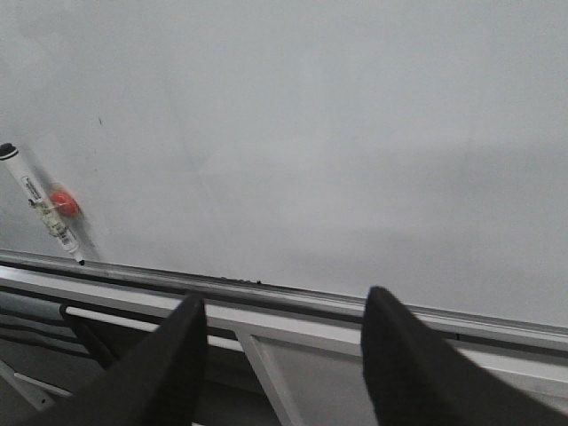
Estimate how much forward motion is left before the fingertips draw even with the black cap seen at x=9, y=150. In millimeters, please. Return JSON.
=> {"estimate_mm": 257}
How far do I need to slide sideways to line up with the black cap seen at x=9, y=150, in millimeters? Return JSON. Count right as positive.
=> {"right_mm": -225}
